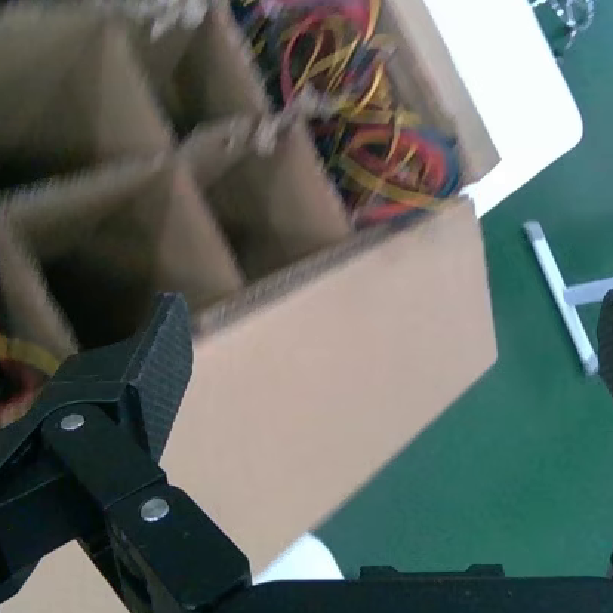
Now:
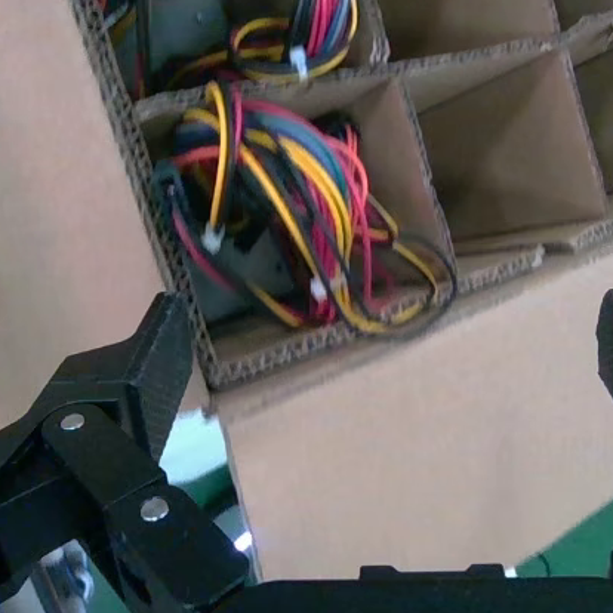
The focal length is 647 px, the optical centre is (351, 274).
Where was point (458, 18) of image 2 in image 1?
[106, 137]
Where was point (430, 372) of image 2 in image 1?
hidden
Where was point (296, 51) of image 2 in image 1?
out of view
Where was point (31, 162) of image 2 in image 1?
out of view
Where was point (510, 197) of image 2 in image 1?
[179, 285]
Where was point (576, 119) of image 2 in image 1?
[202, 215]
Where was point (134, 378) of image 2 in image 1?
on the gripper
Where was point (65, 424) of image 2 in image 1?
on the gripper
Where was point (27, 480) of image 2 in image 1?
on the gripper
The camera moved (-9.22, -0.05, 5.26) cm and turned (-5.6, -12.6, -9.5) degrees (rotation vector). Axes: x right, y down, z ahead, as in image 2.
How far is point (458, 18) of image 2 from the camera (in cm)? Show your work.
Same point in image 1: (106, 137)
Lens distortion: small
With the camera's turn undone = (106, 137) rotated by (5.6, 12.6, 9.5) degrees = (283, 52)
Shift in x = 283 − 458 = -175 px
Pixels from centre = 283 − 351 = -68 px
Depth = (focal length × move right − pixels from centre × move ahead) ÷ shift = (647 × (-9.22) − (-68) × 5.26) ÷ (-175) = (-5965.34 − (-357.68)) ÷ (-175) = -5607.66 ÷ (-175) = 32.0 cm
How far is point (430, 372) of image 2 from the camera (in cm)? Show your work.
Same point in image 1: hidden, so can't triangulate
Depth by eye ≈ 21.9 cm
